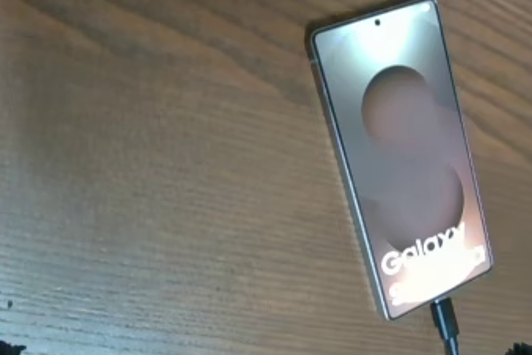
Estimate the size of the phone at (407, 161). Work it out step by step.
Actual size ≈ 16.1 cm
Edge pixels: (369, 13), (443, 296)
Apparent size = √((443 − 369)² + (296 − 13)²) = 293 px
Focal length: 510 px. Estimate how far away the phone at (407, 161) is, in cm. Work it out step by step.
Depth = focal length × actual size ÷ apparent size = 510 × 16.1 ÷ 293 = 28.0 cm
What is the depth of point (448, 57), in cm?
27.6
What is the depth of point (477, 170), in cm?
30.4
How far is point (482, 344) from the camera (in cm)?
32.0
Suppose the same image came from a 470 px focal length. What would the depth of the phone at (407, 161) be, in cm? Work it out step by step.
Depth = focal length × actual size ÷ apparent size = 470 × 16.1 ÷ 293 = 25.8 cm
